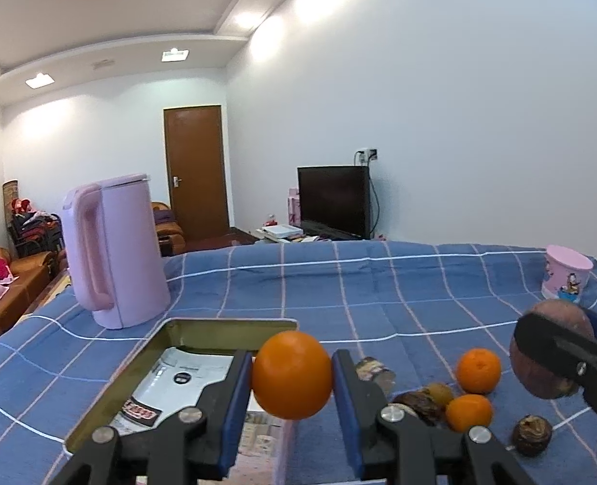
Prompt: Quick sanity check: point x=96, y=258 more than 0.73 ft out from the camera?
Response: Yes

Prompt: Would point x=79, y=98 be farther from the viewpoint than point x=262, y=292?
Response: Yes

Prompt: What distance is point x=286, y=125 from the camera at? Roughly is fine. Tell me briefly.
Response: Looks like 9 ft.

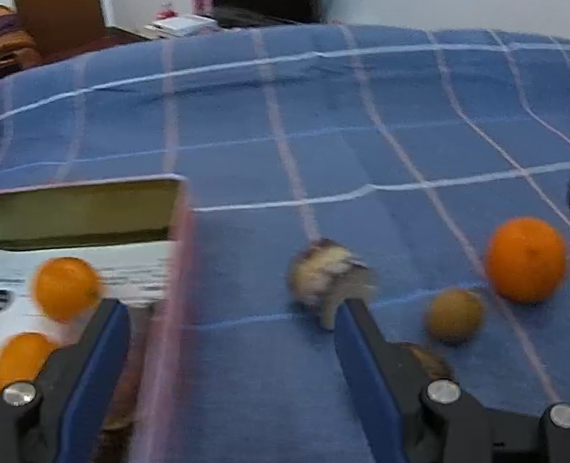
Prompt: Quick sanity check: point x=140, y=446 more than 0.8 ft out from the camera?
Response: No

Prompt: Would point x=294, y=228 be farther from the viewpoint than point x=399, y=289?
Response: Yes

